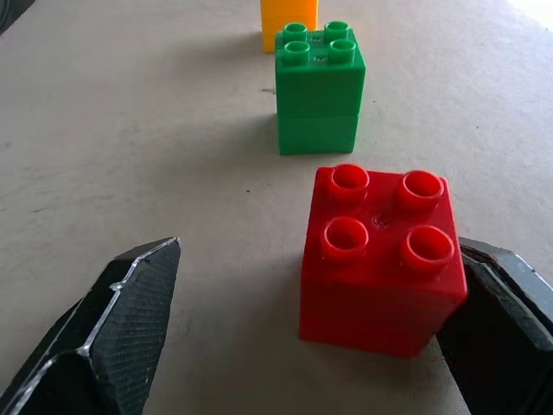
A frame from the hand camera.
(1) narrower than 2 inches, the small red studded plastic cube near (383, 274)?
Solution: yes
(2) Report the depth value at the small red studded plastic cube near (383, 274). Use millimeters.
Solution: approx. 70 millimeters
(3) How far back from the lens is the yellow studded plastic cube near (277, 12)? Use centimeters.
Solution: approx. 18.3 centimeters
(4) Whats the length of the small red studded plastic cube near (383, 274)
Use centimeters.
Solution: approx. 4.7 centimeters
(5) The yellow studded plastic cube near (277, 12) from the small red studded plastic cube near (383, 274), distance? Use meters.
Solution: approx. 0.166 meters
